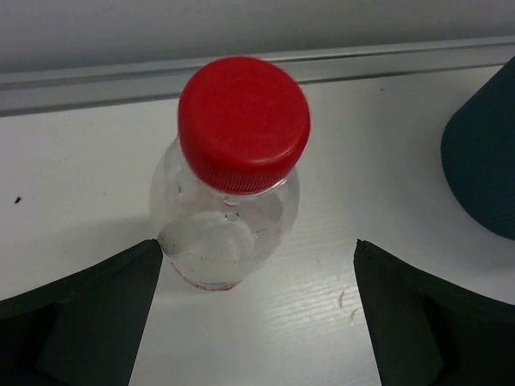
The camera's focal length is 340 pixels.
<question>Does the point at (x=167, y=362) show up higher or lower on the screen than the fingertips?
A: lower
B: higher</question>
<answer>A: lower</answer>
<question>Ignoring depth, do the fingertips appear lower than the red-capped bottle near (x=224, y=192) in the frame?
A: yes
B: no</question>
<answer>A: yes</answer>
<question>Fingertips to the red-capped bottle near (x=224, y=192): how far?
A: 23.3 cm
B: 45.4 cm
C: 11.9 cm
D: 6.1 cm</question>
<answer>D: 6.1 cm</answer>
